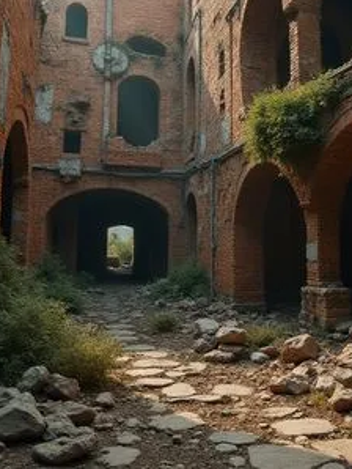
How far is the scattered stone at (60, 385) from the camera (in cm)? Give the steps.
Endpoints: (43, 389), (80, 389)
True size ≈ 36.4 cm
Apparent size = 80 - 43 = 37 px
Focal length ≈ 510 px
Depth = focal length · true size / apparent size = 510 · 36.4 / 37 = 501.7 cm
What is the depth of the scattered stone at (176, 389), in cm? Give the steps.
Endpoints: (161, 390), (195, 389)
True size ≈ 37.1 cm
Apparent size = √((195 - 161)² + (390 - 389)²) = 34 px
Depth = focal length · true size / apparent size = 510 · 37.1 / 34 = 556.5 cm
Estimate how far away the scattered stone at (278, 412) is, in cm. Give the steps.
Endpoints: (262, 414), (298, 410)
True size ≈ 35.3 cm
Apparent size = √((298 - 262)² + (414 - 410)²) = 36 px
Depth = focal length · true size / apparent size = 510 · 35.3 / 36 = 500.1 cm
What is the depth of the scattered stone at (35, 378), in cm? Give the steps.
Endpoints: (42, 365), (26, 392)
True size ≈ 30.7 cm
Apparent size = √((42 - 26)² + (392 - 365)²) = 31 px
Depth = focal length · true size / apparent size = 510 · 30.7 / 31 = 505.1 cm
